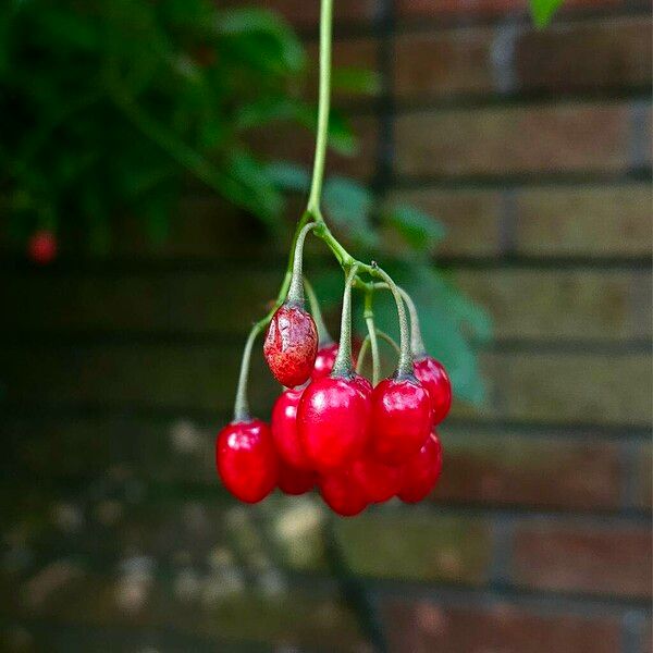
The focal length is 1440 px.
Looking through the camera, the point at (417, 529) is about 1.4 m away.
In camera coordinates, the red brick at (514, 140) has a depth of 1.3 m.
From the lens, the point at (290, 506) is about 1.4 m away.
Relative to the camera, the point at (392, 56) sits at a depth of 1.4 m.
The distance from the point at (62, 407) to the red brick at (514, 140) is 0.5 m.
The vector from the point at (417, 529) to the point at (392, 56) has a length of 0.5 m.
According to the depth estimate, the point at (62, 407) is 1.5 m from the camera.
